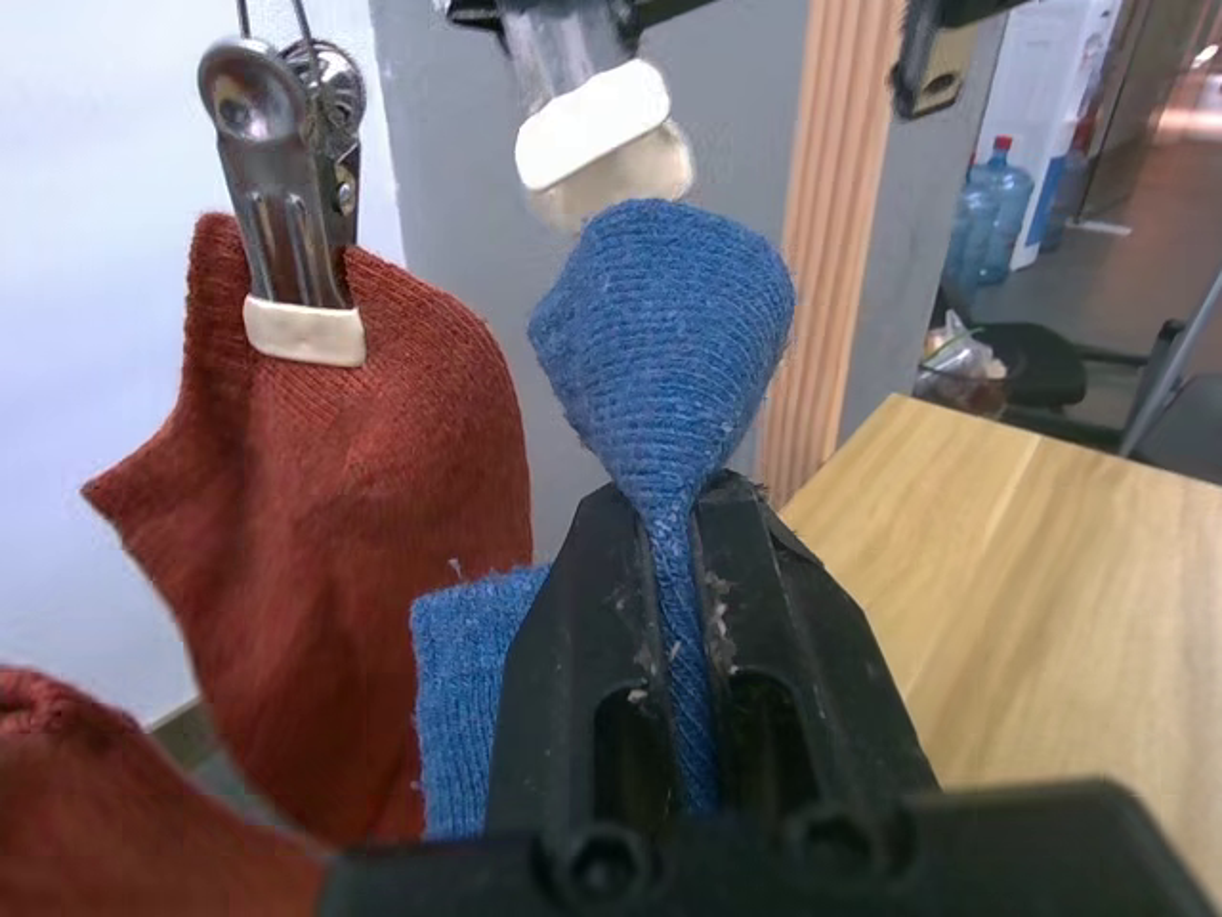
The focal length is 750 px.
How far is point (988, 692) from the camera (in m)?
0.34
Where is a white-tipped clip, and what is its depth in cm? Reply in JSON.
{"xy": [287, 109], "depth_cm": 14.2}
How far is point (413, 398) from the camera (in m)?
0.17
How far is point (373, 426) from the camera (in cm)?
17.5
